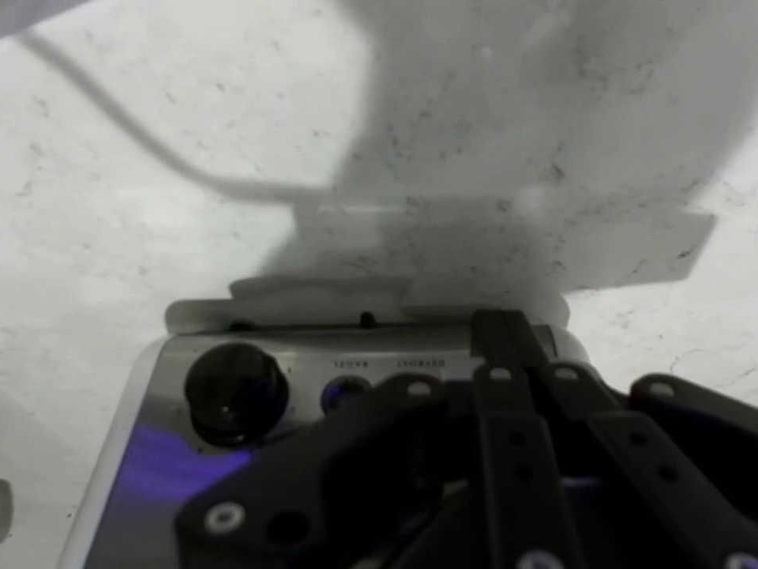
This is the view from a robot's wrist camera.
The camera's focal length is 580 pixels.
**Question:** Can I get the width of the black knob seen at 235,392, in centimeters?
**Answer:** 2.8 centimetres

